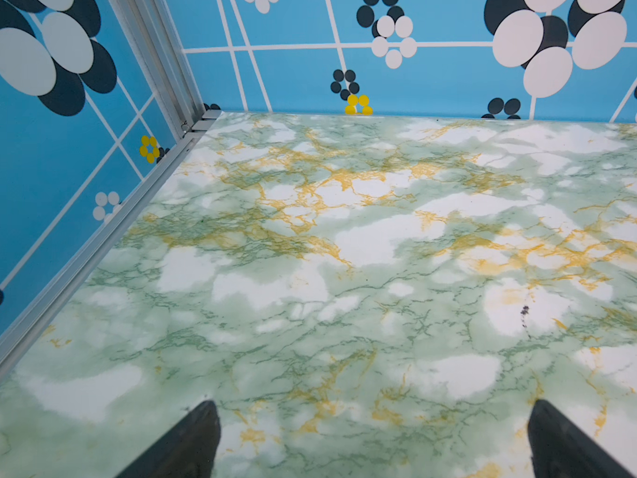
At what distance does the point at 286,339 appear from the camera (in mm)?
209

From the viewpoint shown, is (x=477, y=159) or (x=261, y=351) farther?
(x=477, y=159)

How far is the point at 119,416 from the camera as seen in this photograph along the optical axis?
7.73 inches

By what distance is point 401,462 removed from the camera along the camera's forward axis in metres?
0.154

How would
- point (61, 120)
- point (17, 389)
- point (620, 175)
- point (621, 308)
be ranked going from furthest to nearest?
point (61, 120) > point (620, 175) > point (17, 389) > point (621, 308)

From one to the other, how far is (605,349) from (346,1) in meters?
0.392

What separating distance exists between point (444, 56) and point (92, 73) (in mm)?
382

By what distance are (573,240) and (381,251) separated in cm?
15.3

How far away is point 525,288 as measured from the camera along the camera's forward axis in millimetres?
201

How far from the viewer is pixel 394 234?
0.253 meters

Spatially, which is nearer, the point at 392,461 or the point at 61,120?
the point at 392,461

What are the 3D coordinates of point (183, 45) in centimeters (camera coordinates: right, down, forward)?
(-16.5, -22.8, 42.9)

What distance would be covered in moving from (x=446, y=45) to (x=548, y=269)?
0.917ft

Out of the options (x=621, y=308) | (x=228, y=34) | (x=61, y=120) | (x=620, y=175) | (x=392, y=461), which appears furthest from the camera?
(x=228, y=34)

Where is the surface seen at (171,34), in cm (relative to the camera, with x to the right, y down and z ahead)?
(-17.3, -23.2, 41.6)

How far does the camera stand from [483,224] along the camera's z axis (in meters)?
0.246

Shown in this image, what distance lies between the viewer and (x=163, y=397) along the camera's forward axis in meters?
0.198

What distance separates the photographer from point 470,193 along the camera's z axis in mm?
272

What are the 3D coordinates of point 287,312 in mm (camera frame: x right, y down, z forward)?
(-19, 46, 222)

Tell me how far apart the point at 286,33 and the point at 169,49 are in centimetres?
14.5

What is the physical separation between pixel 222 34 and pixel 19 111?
8.37 inches

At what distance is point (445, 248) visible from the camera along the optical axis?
0.772ft
